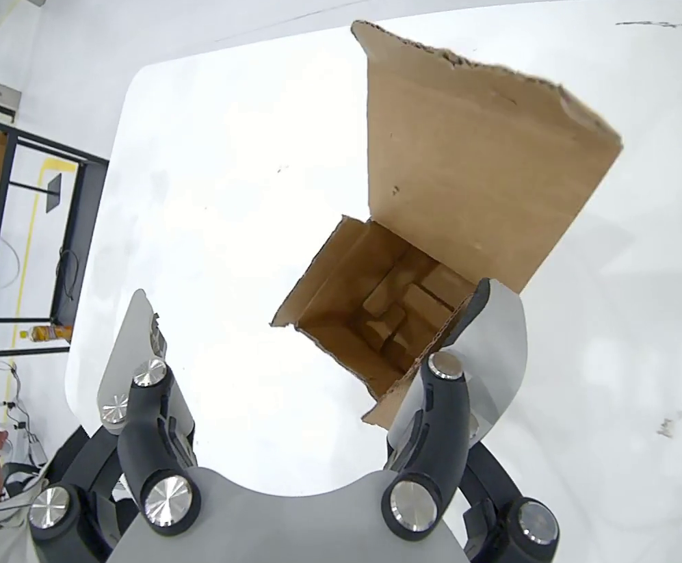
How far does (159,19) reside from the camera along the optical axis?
1634mm

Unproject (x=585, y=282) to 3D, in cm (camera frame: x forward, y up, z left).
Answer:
(20.2, -0.2, -14.1)

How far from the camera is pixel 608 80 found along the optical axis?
201 mm

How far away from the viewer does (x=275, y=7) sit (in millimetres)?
1247

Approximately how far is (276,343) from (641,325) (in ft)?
0.869

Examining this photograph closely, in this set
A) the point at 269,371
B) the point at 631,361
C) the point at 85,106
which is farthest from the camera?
the point at 85,106

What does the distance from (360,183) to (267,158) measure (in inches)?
4.63

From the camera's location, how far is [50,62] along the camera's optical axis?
2.386 meters

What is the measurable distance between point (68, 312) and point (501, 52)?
4.824ft

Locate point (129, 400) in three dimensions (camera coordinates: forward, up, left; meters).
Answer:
(0.075, -0.030, 0.054)

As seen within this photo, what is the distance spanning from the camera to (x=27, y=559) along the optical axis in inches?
24.79

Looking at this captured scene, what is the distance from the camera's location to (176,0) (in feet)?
5.164

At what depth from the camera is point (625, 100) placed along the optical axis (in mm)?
196

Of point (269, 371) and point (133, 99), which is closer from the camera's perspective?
point (269, 371)

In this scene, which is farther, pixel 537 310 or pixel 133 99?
pixel 133 99

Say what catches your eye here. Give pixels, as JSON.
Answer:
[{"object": "brown cardboard carton", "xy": [466, 187]}]

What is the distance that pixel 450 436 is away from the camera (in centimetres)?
6.8

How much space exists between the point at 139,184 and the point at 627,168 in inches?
21.61
